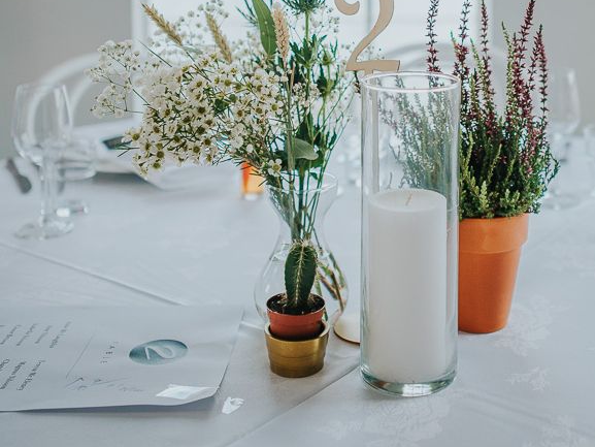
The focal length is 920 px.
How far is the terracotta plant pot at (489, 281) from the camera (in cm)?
103.0
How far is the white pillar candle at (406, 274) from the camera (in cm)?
90.2
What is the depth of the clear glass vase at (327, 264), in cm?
99.7
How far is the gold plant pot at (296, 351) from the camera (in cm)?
93.3
